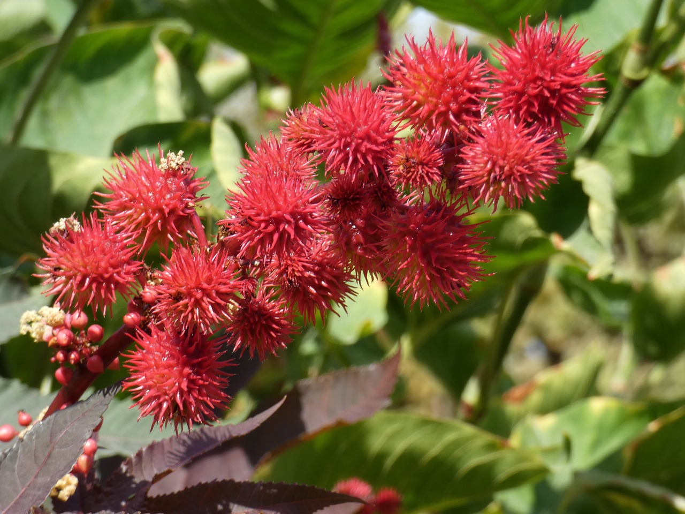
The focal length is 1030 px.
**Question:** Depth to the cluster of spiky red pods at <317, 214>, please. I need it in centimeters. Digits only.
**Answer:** 25.9

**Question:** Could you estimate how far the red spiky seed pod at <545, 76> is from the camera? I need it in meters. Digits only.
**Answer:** 0.258

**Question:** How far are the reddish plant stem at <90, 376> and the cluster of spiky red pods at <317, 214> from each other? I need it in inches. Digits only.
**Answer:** 2.8

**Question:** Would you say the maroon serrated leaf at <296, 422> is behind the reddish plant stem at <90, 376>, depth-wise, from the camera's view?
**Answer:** yes

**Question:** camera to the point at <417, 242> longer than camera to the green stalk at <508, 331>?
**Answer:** no

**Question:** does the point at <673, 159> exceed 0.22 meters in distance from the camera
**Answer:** yes

